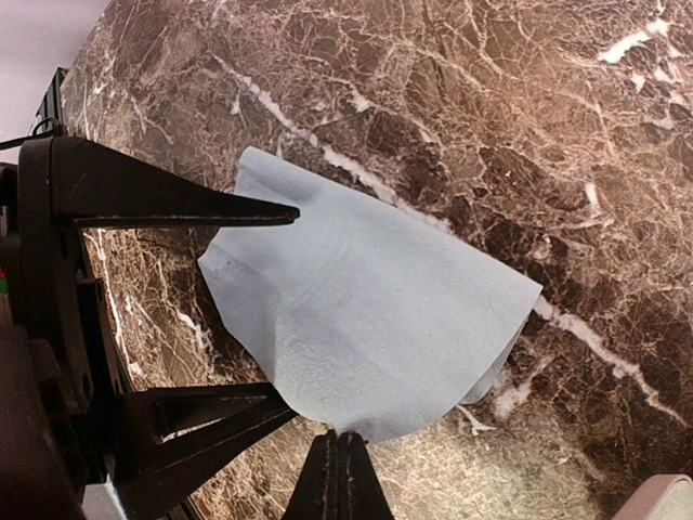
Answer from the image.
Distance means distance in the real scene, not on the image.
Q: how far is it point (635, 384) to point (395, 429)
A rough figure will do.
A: That's roughly 3in.
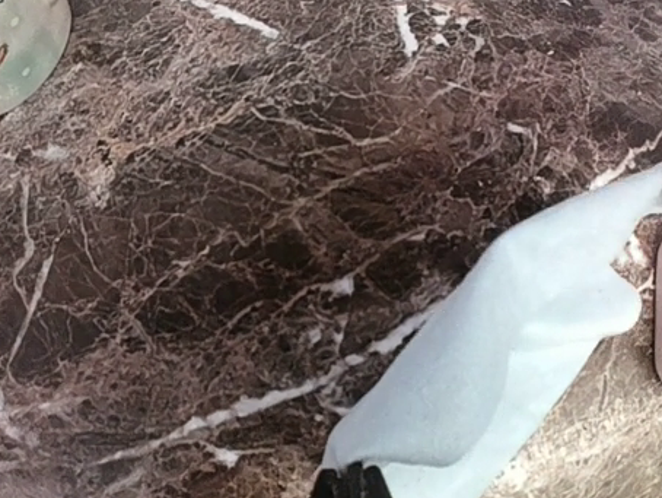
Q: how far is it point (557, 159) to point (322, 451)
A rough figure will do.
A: That's roughly 6in.
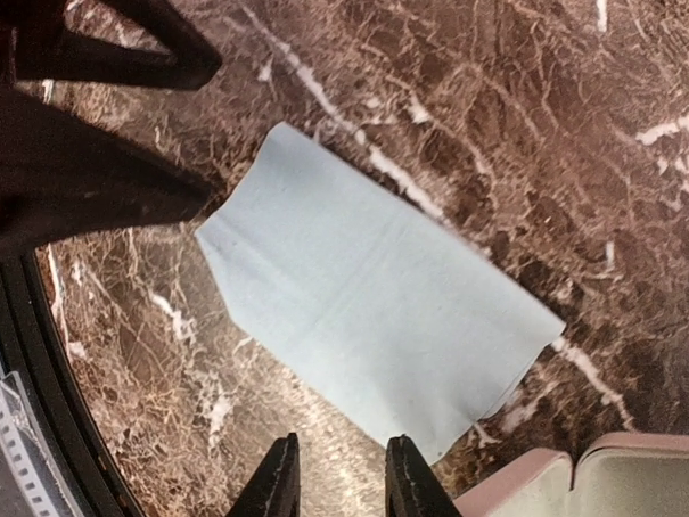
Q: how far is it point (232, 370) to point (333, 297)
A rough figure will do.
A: That's roughly 2in.
